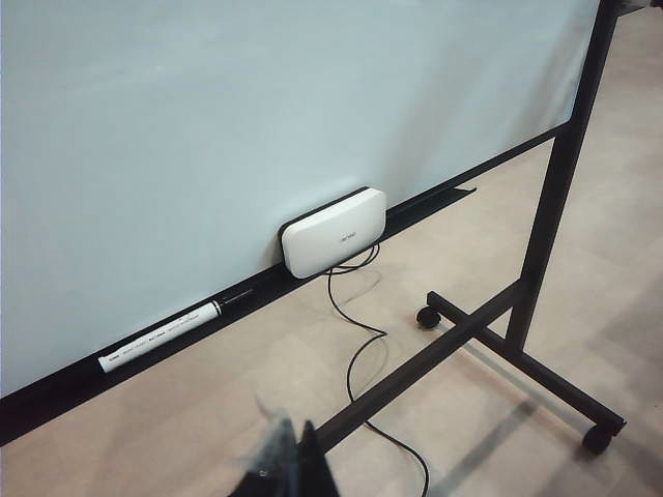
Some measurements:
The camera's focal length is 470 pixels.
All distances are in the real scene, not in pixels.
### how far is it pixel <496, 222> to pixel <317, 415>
99.8 cm.

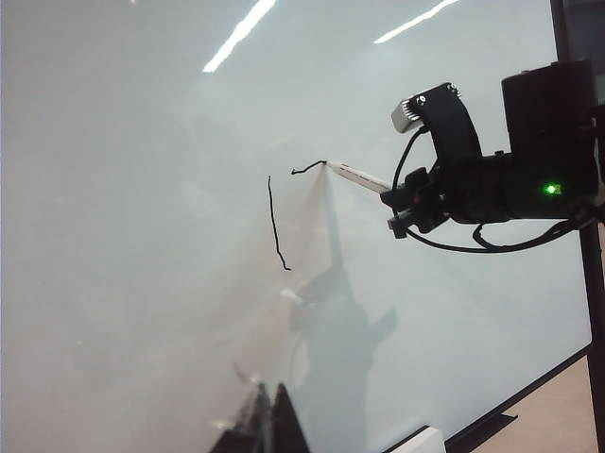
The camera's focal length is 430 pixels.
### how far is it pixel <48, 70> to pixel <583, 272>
89.8 cm.

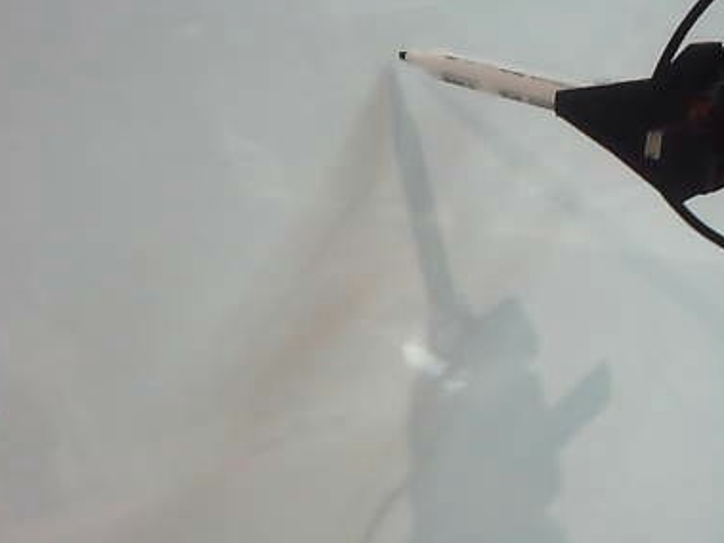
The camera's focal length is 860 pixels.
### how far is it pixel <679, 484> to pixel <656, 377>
8.5 cm.

